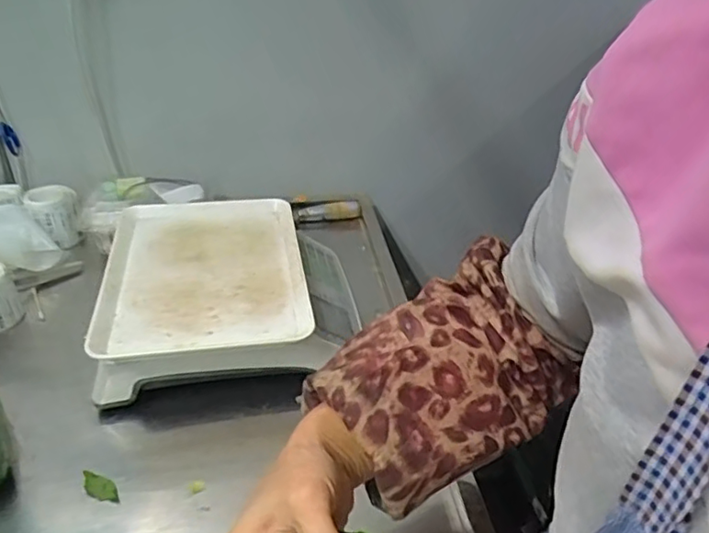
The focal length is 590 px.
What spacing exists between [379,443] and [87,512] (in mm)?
305

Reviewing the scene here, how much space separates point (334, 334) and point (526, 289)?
0.964ft

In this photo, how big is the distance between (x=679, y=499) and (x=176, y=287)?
53.1cm

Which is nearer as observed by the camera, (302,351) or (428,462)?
(428,462)

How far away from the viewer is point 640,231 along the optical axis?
9.01 inches

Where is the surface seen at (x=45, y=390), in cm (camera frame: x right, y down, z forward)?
(-33.1, 13.2, 63.6)

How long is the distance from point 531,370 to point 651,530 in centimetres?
19.8

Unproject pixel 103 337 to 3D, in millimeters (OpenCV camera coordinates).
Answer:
(-238, 67, 563)

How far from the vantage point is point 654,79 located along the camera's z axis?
0.23 m

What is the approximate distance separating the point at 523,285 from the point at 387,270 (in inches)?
17.02

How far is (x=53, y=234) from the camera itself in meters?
0.81

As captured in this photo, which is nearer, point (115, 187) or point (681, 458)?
point (681, 458)

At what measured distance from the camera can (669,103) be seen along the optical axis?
22.6 centimetres

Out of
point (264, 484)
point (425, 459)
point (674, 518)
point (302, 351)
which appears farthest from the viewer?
point (302, 351)

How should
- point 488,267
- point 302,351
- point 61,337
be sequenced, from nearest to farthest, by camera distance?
point 488,267, point 302,351, point 61,337

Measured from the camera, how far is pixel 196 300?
0.62 metres

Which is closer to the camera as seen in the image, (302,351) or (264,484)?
(264,484)

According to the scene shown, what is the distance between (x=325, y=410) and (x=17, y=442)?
1.176 ft

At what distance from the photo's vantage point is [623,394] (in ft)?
0.77

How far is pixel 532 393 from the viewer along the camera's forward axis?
0.41 metres

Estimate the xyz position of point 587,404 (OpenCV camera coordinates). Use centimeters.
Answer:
(9.6, 5.7, 24.6)

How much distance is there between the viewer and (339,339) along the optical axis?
63.4cm

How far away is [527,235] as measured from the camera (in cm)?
36.6
